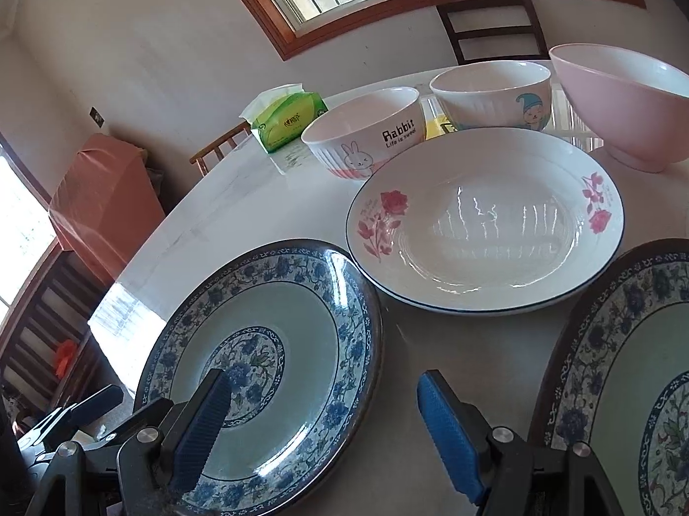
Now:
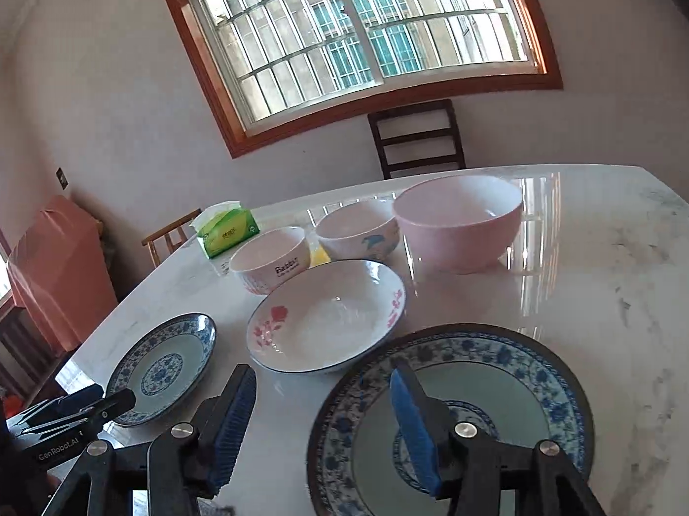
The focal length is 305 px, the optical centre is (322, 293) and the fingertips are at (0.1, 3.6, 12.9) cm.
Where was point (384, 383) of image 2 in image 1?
[620, 336]
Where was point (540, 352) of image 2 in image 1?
out of view
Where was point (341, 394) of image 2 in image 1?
[567, 361]
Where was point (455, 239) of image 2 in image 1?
[662, 112]
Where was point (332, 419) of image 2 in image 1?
[557, 417]
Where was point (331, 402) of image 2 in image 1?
[556, 381]
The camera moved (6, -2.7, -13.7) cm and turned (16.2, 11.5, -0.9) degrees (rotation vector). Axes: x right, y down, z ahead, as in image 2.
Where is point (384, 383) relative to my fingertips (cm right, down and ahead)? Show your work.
Match in image 1: (620, 336)
Lens distortion: too large to triangulate
Estimated depth ≈ 23.0 cm
Right of the camera ≈ 5.0 cm
Down from the camera ≈ 7.1 cm
From the fingertips = (right, down, depth) − fingertips = (5.0, 7.1, 23.0) − (0.1, 3.6, 12.9) = (4.9, 3.5, 10.1) cm
Would the fingertips close on that exact spot? no
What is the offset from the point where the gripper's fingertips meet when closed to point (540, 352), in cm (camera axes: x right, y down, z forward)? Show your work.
Match in image 1: out of view, so can't triangulate
Estimated depth ≈ 18.1 cm
Right of the camera ≈ 16.2 cm
Down from the camera ≈ 4.4 cm
From the fingertips = (right, down, depth) − fingertips = (16.2, 4.4, 18.1) − (0.1, 3.6, 12.9) = (16.1, 0.8, 5.2) cm
Would the fingertips close on that exact spot? no
